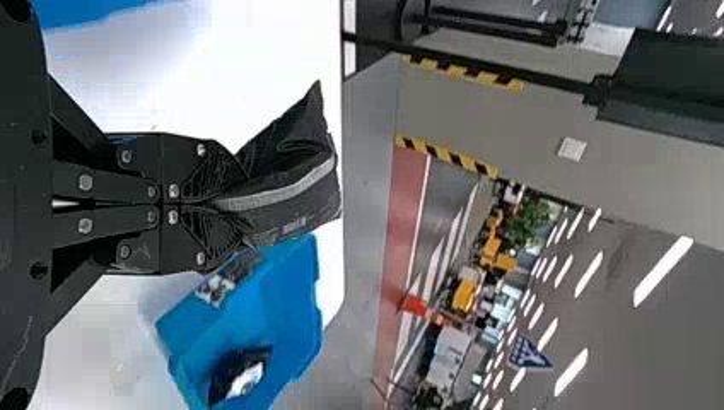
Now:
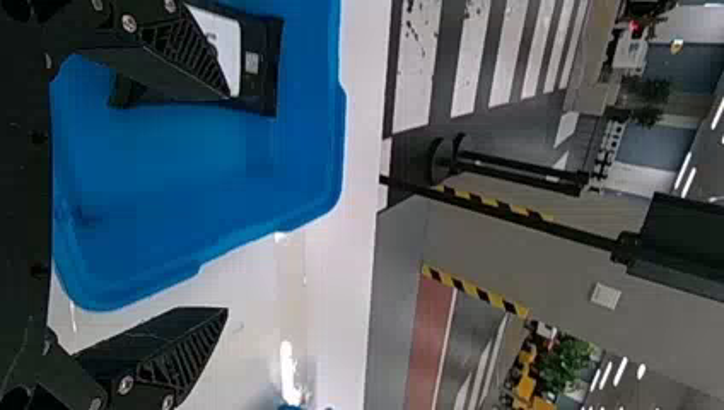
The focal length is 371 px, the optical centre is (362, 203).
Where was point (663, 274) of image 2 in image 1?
[630, 115]
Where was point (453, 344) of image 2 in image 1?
[427, 212]
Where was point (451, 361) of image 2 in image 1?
[425, 228]
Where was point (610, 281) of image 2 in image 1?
[577, 134]
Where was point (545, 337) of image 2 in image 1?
[511, 203]
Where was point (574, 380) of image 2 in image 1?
[534, 237]
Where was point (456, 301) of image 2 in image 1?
[430, 171]
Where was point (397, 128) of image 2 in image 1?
out of view
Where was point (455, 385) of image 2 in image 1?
[429, 249]
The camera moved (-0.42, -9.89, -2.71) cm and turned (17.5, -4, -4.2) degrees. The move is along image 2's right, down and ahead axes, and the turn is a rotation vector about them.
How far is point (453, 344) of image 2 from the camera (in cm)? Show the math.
In image 1: (427, 212)
Lens distortion: small
Corrected for the turn = (427, 212) rotated by (-17.5, 4, 4.2) degrees = (454, 337)
Parallax in y = 337 - 344 = -7 px, too small to triangulate
Depth ≈ 413.9 cm
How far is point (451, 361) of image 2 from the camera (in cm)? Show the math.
In image 1: (425, 228)
Lens distortion: small
Corrected for the turn = (425, 228) rotated by (-17.5, 4, 4.2) degrees = (451, 356)
Parallax in y = 356 - 361 = -5 px, too small to triangulate
Depth ≈ 424.5 cm
